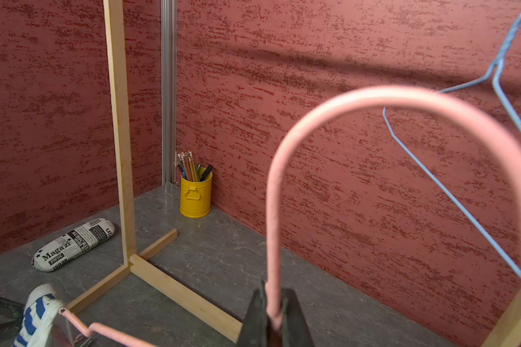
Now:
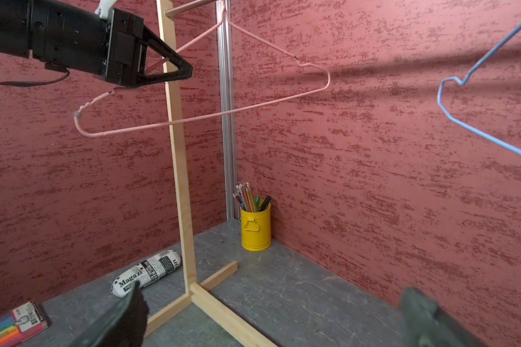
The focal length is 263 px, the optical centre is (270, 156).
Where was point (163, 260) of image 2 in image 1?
[94, 229]
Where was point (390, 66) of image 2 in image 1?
[341, 63]
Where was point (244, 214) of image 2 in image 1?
[185, 183]
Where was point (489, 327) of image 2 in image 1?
[383, 281]
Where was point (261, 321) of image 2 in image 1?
[203, 285]
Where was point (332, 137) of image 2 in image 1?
[280, 118]
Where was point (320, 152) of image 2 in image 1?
[266, 130]
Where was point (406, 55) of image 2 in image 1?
[356, 57]
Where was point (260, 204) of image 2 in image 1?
[202, 172]
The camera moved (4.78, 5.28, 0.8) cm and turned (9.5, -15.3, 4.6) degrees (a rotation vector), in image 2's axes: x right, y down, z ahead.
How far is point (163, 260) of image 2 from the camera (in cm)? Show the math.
Same point in image 1: (94, 229)
Lens distortion: small, but non-square pixels can throw off triangulation
Depth by eye ≈ 68.0 cm
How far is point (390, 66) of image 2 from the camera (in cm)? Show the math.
Same point in image 1: (341, 63)
Lens distortion: small, but non-square pixels can throw off triangulation
Depth by eye ≈ 50.5 cm
